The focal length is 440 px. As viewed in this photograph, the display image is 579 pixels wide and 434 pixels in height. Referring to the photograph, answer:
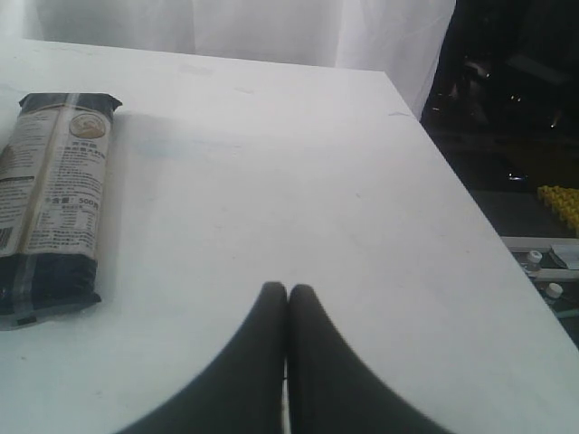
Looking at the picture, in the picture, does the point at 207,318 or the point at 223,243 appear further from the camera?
the point at 223,243

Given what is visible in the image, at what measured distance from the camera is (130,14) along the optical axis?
70.8 cm

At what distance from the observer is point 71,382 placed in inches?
10.05

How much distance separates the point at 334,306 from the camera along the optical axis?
323 mm

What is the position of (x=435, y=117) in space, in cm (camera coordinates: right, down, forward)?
(73.8, -40.8, 224.2)

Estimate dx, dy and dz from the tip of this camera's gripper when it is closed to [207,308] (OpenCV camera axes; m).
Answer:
(-0.055, 0.044, 0.188)

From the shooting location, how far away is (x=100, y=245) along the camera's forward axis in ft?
1.126

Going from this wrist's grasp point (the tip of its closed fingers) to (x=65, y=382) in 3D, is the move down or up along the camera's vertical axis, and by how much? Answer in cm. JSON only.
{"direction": "down", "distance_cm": 7.2}

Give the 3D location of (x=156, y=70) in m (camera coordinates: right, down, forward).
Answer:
(-0.182, -0.176, 0.619)

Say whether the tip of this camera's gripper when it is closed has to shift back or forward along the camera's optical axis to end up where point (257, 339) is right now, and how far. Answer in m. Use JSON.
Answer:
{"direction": "back", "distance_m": 0.034}

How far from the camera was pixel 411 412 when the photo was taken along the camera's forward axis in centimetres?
6.5

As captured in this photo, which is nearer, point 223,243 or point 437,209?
point 223,243

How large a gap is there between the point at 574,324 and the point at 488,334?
1136 mm

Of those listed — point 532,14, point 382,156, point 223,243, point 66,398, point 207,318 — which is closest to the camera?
point 66,398

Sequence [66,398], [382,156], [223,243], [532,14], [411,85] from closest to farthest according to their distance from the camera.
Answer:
[66,398]
[223,243]
[382,156]
[411,85]
[532,14]

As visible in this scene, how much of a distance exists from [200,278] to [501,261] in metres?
0.254

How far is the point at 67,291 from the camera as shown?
0.918ft

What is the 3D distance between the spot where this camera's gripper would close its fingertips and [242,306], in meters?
0.200

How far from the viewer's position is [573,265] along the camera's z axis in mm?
1391

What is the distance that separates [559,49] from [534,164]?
752 millimetres

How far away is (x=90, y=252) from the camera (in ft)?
1.007

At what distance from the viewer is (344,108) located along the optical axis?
0.597m

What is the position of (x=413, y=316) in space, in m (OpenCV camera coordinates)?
(0.091, 0.086, 0.324)

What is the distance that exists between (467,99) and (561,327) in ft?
7.697

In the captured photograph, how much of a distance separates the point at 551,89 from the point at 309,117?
2.295 metres

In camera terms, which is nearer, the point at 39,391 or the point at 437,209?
the point at 39,391

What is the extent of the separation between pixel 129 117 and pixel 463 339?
1.327 feet
